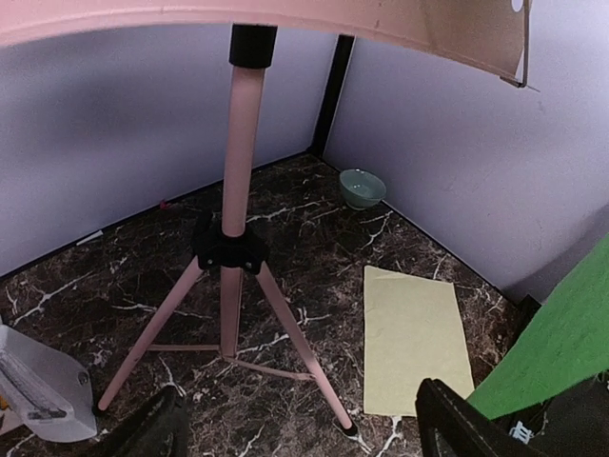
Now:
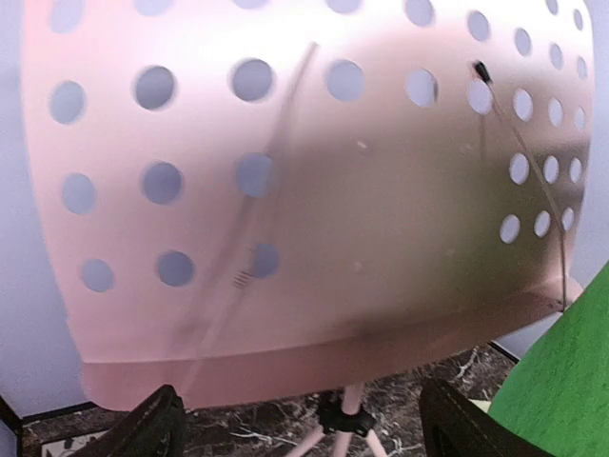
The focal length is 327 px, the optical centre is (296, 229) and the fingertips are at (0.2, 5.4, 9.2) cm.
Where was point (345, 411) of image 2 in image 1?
[227, 233]
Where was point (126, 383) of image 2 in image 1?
out of view
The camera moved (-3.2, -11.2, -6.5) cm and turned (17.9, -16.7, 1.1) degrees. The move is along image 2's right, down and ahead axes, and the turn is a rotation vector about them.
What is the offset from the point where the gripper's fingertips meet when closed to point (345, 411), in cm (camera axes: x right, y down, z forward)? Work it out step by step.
In image 1: (227, 233)
Lens distortion: too large to triangulate
Estimated depth ≈ 30.8 cm
Right of the camera ≈ 5.2 cm
Down from the camera ≈ 19.3 cm
From the fingertips = (right, down, depth) - fingertips = (5.2, 19.3, 30.8) - (0.2, 5.4, 9.2) = (5.0, 13.9, 21.6) cm
Is that point where the fingertips would close? no
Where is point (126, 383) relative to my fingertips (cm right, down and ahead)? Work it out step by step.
In image 1: out of view, so can't triangulate
Estimated depth ≈ 15.3 cm
Right of the camera ≈ -9.6 cm
Down from the camera ≈ 8.6 cm
From the fingertips = (right, down, depth) - fingertips = (-9.6, 8.6, 15.3) - (0.2, 5.4, 9.2) = (-9.8, 3.2, 6.1) cm
Is that point where the fingertips would close? no
